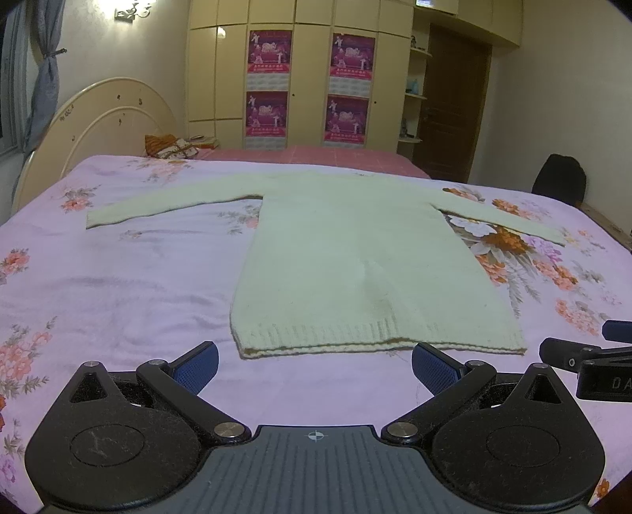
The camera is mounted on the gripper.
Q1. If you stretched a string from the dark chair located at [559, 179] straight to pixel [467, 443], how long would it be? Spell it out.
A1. two hundred eighty-two centimetres

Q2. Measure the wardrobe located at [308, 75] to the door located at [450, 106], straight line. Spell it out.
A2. one hundred seventy-seven centimetres

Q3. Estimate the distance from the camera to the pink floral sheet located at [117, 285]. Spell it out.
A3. thirty-four centimetres

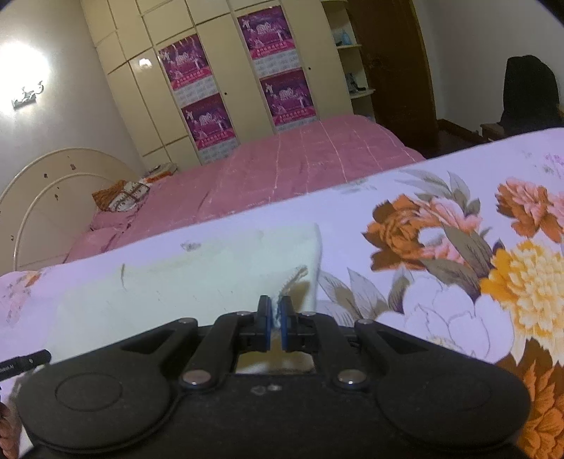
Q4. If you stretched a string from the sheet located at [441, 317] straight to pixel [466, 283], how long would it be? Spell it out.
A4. four centimetres

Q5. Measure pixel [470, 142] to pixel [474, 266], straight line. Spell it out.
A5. two hundred eighty-two centimetres

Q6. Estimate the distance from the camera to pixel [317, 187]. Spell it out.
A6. ninety-one centimetres

